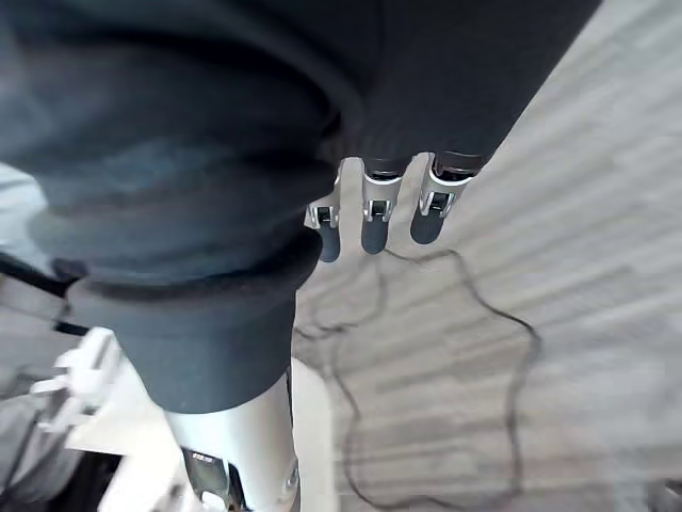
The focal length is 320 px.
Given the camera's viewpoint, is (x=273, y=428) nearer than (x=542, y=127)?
Yes

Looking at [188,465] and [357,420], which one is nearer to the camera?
[188,465]

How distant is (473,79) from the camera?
69 millimetres

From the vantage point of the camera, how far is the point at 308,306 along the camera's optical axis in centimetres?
98.7

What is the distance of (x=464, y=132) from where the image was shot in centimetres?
8.4

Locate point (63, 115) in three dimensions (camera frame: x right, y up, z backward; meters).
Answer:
(-0.039, 0.022, -0.046)

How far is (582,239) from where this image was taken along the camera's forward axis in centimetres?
55.3

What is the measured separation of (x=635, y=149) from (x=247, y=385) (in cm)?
74.1

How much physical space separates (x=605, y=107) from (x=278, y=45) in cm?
79.8

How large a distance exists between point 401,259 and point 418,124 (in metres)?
0.744

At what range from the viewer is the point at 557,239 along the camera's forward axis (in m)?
0.579

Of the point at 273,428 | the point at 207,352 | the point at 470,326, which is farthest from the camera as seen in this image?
the point at 470,326

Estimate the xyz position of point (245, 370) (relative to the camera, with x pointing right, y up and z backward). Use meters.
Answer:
(-0.023, -0.027, -0.085)

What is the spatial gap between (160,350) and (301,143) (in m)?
0.058

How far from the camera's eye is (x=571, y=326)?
1.720 ft

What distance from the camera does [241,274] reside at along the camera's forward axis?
0.069 meters

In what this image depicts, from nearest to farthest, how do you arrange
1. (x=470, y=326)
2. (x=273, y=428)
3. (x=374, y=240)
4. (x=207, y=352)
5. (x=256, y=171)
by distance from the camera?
(x=256, y=171)
(x=207, y=352)
(x=273, y=428)
(x=374, y=240)
(x=470, y=326)

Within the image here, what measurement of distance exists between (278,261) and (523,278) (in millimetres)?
638

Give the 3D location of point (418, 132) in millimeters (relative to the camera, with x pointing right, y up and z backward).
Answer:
(22, 35, -82)

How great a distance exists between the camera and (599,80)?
61.7 centimetres

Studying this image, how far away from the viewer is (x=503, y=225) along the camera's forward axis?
25.75 inches

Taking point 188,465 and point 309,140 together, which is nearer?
point 309,140

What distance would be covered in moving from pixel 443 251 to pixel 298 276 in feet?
2.301
